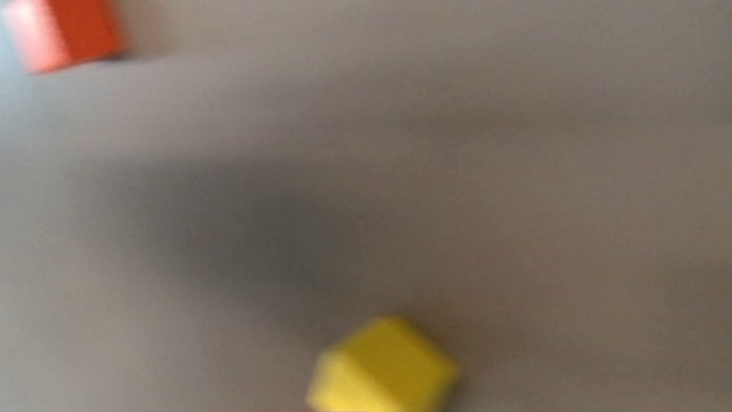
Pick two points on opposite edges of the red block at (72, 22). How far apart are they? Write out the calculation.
True size ≈ 7.5 cm
Edges: (14, 37), (116, 12)
Size in the image = sqrt((116 - 14)^2 + (37 - 12)^2) = 105 px
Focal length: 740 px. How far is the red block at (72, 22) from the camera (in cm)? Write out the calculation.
Depth = focal length * true size / size in the image = 740 * 7.5 / 105 = 52.9 cm
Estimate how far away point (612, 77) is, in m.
0.274
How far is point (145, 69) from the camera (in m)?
0.500
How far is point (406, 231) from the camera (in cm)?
38.5
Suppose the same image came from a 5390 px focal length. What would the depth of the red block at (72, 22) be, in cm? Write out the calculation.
Depth = focal length * true size / size in the image = 5390 * 7.5 / 105 = 385.0 cm
